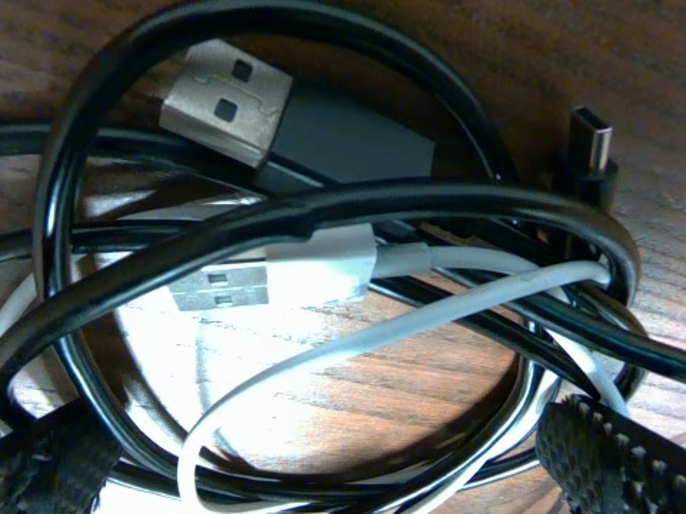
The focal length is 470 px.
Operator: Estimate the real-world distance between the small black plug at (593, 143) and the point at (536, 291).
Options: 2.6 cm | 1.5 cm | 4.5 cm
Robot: 2.6 cm
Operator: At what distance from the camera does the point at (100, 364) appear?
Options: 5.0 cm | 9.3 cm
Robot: 9.3 cm
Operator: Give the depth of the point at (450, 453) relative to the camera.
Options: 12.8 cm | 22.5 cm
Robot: 12.8 cm
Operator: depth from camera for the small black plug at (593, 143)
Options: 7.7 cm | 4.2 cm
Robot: 7.7 cm
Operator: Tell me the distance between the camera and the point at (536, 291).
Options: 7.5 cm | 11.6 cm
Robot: 7.5 cm
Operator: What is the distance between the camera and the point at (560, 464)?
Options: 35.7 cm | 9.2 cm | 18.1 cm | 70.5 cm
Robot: 9.2 cm
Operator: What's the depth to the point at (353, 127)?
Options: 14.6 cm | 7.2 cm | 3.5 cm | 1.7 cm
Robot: 7.2 cm
